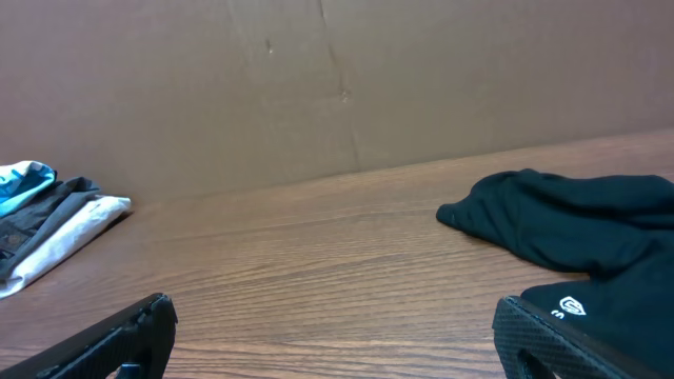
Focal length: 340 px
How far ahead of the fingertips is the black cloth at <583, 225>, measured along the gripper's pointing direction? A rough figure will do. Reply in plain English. Along where the gripper points, the separation between its tips and the black cloth at <583, 225> is 23 cm.
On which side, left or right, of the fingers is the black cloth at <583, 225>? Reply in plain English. With the gripper as reference, the black cloth at <583, 225> sits to the right.
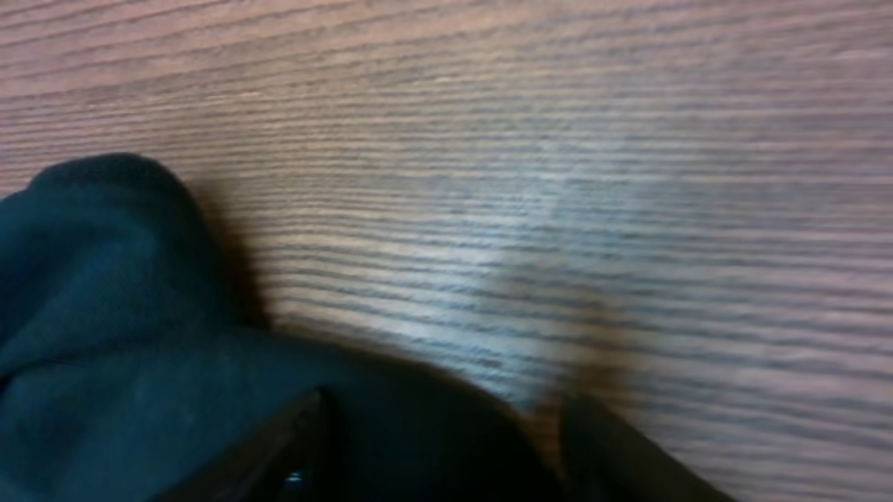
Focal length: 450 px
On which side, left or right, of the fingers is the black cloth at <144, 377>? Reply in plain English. With the gripper as reference, the black cloth sits to the left.
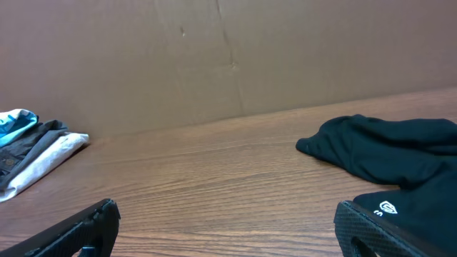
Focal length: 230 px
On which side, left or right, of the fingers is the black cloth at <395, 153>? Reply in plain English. With the gripper as reference, the black cloth at <395, 153> sits to the right.
